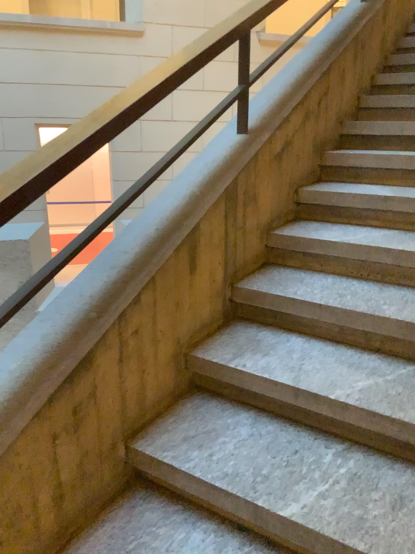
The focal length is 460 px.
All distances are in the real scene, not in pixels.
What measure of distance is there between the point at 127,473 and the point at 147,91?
3.75ft

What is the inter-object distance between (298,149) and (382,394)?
50.5 inches

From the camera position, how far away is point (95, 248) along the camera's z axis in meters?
1.38

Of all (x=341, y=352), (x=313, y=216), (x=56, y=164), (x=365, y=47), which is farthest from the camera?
(x=365, y=47)

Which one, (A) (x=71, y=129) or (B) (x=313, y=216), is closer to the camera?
(A) (x=71, y=129)

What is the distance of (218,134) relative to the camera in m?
1.95

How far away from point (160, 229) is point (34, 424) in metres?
0.71

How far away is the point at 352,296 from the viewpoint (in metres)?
1.67

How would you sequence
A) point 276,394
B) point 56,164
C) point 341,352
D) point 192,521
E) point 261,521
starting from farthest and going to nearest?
1. point 341,352
2. point 276,394
3. point 192,521
4. point 261,521
5. point 56,164

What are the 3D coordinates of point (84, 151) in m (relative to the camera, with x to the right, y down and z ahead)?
(-0.31, -0.30, 1.15)

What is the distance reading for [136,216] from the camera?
5.23 feet

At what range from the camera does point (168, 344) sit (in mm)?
1498

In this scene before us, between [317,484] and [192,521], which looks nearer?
[317,484]

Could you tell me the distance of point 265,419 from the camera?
1456 mm

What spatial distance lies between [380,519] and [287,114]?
63.8 inches

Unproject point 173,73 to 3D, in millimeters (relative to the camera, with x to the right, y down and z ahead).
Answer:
(-106, -619, 1438)

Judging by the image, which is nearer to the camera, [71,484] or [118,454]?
[71,484]

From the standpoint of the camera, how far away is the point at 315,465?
1257mm

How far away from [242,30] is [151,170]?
0.68 m

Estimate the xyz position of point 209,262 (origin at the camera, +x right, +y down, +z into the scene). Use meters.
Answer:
(0.01, -0.03, 1.65)

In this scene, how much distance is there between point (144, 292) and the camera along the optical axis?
1.35 metres

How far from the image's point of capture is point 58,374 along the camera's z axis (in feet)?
3.69

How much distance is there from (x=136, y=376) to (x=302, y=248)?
0.95 meters
